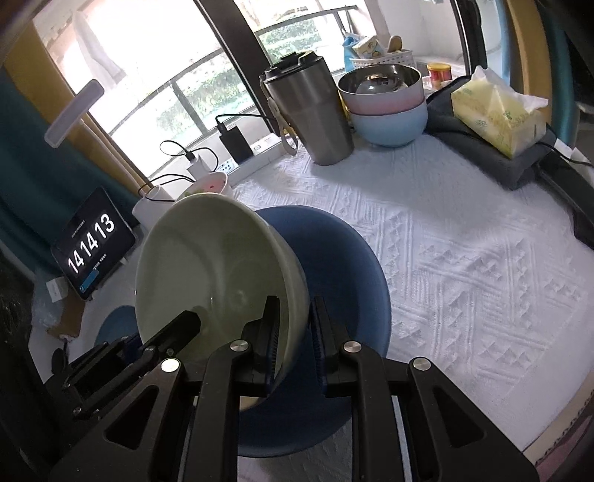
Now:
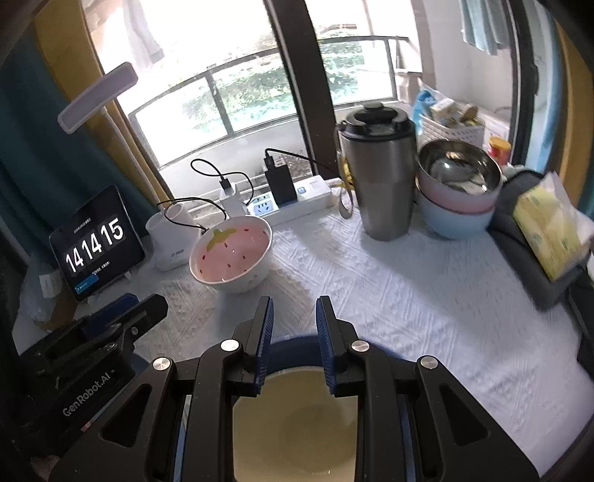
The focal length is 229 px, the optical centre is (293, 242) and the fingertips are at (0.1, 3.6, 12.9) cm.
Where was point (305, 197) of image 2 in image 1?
[260, 151]
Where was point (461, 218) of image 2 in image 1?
[389, 119]
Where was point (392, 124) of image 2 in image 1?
[299, 60]
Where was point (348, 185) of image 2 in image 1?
[289, 130]
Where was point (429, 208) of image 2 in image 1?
[360, 122]
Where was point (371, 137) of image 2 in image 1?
[283, 73]
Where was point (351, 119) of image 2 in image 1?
[270, 69]
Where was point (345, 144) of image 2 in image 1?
[269, 89]
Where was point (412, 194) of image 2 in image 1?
[345, 119]
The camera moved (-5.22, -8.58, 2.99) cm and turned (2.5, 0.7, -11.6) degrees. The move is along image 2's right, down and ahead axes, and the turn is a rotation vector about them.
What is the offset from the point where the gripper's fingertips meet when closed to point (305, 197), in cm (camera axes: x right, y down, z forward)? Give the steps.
Match in image 1: (260, 151)
Lens distortion: too large to triangulate
Estimated depth ≈ 37.4 cm
Right of the camera = (x − centre x) × depth ÷ focal length = (305 − 293) × 37.4 ÷ 229 = 2.0 cm
Down from the camera = (y − centre y) × depth ÷ focal length = (197 − 242) × 37.4 ÷ 229 = -7.3 cm
Offset = (right, down, depth) − fingertips = (2.0, -7.3, 37.4) − (0.1, 3.6, 12.9) = (1.9, -10.9, 24.5) cm
If I closed now, would that point be between the fingertips? no
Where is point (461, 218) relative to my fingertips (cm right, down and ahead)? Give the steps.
Match in image 1: (389, 119)
Lens distortion: too large to triangulate
Estimated depth ≈ 20.9 cm
Right of the camera ≈ 19.1 cm
Down from the camera ≈ -2.7 cm
Offset = (right, down, depth) − fingertips = (19.1, -2.7, 20.9) − (0.1, 3.6, 12.9) = (19.0, -6.3, 8.0) cm
If I closed now, would that point be between the fingertips? no
